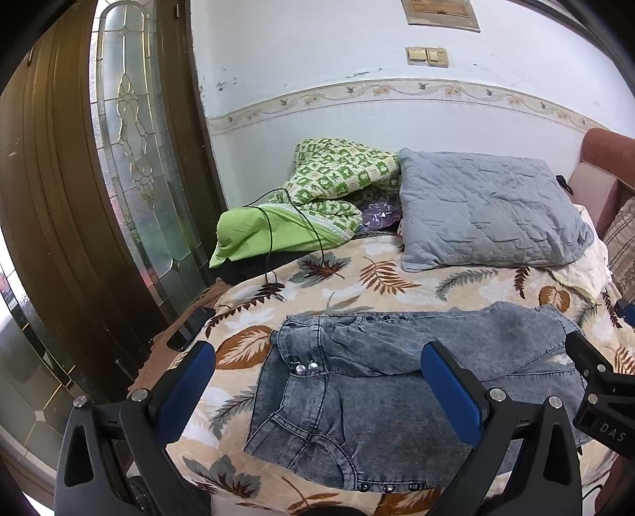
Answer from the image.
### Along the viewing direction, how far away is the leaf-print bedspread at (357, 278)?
Depth: 24.6 inches.

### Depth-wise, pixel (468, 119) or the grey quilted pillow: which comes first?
the grey quilted pillow

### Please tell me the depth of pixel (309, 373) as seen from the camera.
About 14.2 inches from the camera.

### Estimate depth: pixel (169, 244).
I'd estimate 34.9 inches.

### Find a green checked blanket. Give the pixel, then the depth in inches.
(317, 195), 27.1 inches

